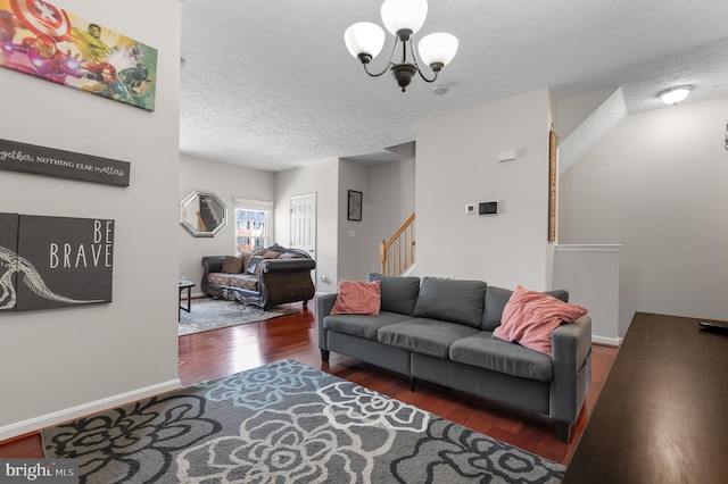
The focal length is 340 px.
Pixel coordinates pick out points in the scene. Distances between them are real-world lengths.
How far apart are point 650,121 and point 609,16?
2.54 metres

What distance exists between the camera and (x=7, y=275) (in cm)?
183

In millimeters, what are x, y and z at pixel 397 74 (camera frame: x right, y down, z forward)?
(201, -1005, 2047)

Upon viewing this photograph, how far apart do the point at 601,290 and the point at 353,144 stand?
4132 mm

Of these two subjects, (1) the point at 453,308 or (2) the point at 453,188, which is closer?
(1) the point at 453,308

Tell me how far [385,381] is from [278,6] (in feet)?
9.68

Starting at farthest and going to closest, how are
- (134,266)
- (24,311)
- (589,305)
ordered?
(589,305)
(134,266)
(24,311)

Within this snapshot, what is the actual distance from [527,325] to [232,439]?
1.93 m

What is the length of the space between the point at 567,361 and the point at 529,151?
8.51 feet

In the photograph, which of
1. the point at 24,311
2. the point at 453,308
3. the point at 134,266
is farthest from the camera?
the point at 453,308

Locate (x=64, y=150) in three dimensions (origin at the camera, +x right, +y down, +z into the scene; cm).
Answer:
(-177, -54, 202)

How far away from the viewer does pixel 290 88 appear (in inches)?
147

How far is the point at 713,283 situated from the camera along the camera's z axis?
396 cm

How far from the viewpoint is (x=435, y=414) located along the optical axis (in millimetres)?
2227

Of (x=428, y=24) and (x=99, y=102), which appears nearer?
(x=99, y=102)

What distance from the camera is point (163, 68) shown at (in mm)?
2428

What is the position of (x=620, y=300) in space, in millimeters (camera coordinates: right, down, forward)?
(3414, 780, 4547)

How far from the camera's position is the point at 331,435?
6.32 feet

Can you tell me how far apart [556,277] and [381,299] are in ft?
7.25

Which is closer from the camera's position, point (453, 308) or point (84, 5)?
point (84, 5)

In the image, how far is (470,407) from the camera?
236 centimetres

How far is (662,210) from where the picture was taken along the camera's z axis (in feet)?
13.9

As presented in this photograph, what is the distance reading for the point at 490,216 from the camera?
4.09 metres
